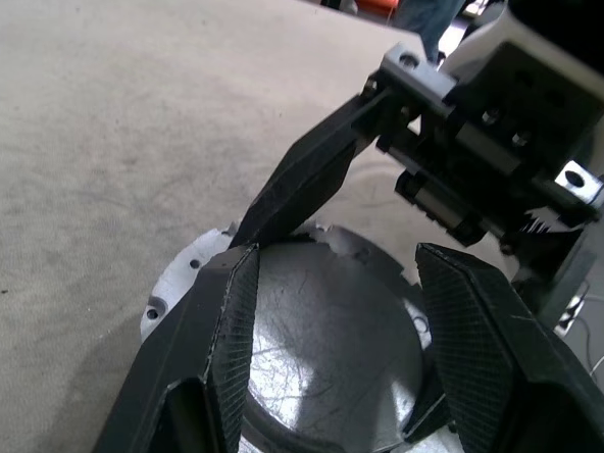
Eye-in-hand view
Report the depth value at the spot at pixel (536, 336). In inches, please. Leave out the unit.
2.5
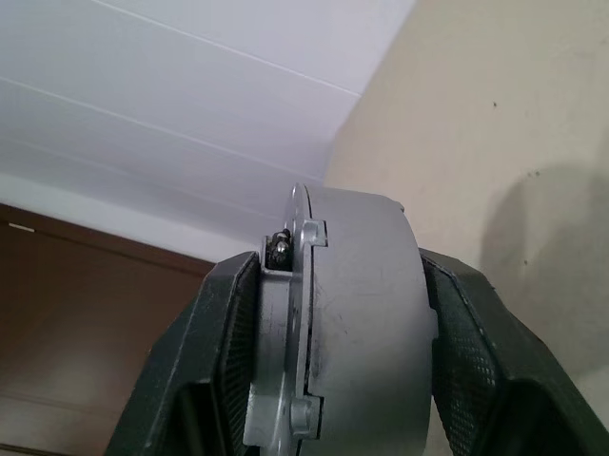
Report the depth value at the spot at pixel (370, 409). In inches, please. Leave out the unit.
2.8
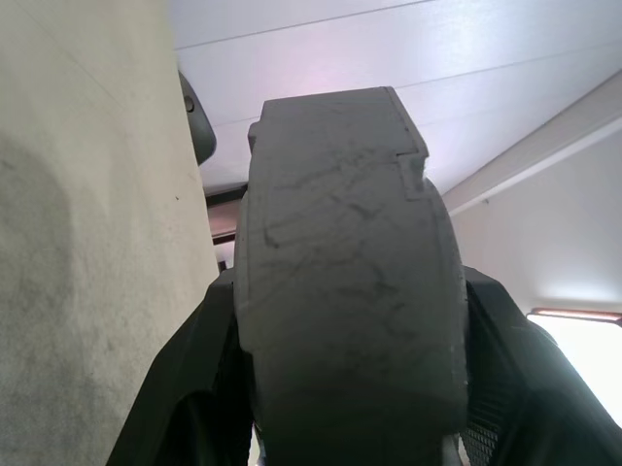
Report the depth value at the spot at pixel (25, 366). In inches, please. Leave out the unit.
5.8
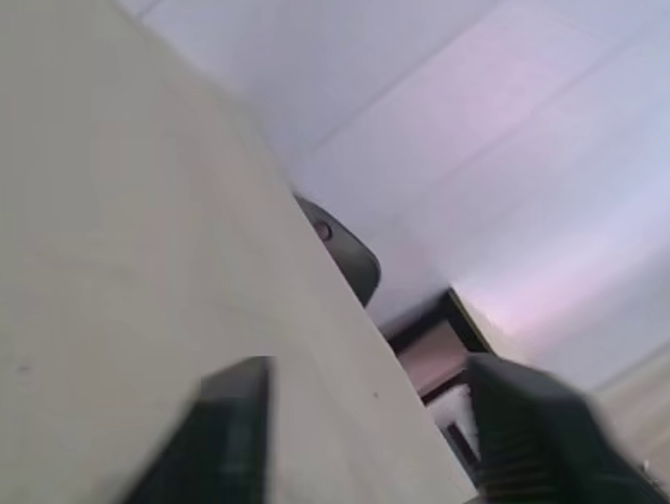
Report the depth value at the spot at pixel (268, 95). In inches, please. Leave out the unit.
37.5
